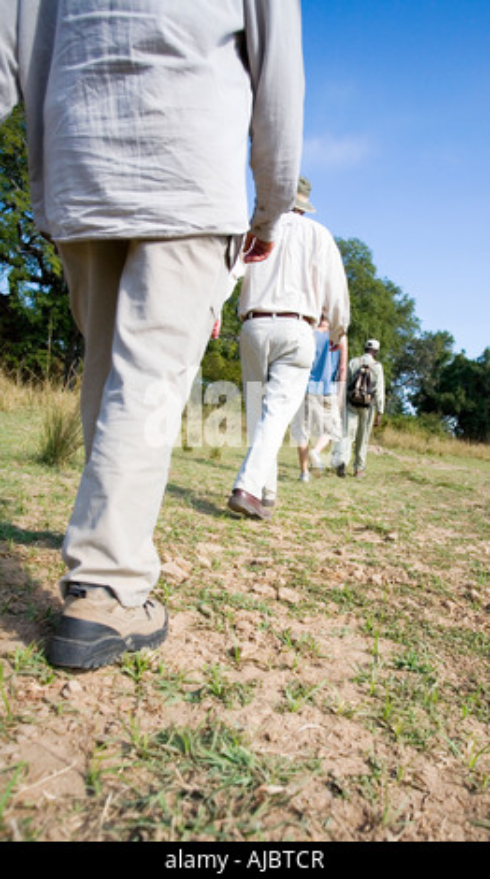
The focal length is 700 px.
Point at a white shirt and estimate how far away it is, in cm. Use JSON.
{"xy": [300, 275], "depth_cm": 341.5}
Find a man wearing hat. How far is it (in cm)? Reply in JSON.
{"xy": [285, 343], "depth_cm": 336.8}
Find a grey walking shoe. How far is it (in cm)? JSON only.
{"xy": [103, 629], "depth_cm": 169.6}
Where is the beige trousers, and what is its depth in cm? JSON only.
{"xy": [133, 393], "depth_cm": 175.7}
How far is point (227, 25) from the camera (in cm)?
178.4
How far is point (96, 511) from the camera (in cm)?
172.2
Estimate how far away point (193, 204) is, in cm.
176.3
